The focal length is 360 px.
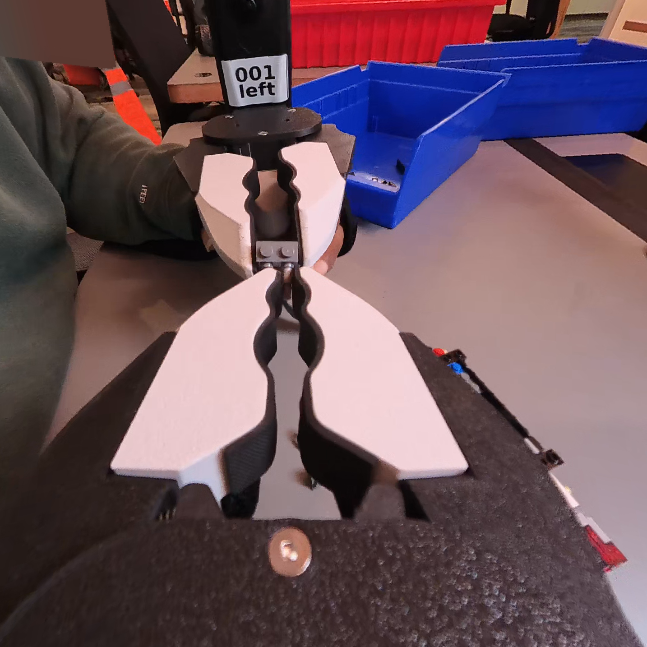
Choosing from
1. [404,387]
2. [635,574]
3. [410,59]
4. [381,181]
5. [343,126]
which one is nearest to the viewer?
[404,387]

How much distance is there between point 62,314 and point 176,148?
0.172 m

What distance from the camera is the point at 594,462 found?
0.230m

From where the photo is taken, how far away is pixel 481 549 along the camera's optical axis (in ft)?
0.180

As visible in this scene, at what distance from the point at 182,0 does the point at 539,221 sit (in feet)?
9.727

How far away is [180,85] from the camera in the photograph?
619 mm

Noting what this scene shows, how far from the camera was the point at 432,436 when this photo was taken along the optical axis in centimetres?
7.3

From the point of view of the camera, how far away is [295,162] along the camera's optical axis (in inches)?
6.84

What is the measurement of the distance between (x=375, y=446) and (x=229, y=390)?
3.2 centimetres

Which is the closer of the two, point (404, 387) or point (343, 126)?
point (404, 387)

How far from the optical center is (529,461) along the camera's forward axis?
0.071 m

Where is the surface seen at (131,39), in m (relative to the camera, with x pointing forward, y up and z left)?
(0.768, 0.673, 0.454)

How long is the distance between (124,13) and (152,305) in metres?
0.921

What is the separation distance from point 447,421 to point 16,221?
0.295 meters

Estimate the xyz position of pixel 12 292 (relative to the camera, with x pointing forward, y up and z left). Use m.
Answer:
(0.233, 0.022, 0.217)

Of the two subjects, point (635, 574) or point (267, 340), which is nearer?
point (267, 340)

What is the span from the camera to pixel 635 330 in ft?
1.002

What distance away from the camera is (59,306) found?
0.271 m

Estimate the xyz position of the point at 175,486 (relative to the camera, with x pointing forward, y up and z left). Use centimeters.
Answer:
(6.2, -2.8, 2.6)

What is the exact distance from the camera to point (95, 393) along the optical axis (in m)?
0.244

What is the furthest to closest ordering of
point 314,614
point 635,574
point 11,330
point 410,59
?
point 410,59, point 11,330, point 635,574, point 314,614

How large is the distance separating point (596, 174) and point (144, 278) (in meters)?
0.578
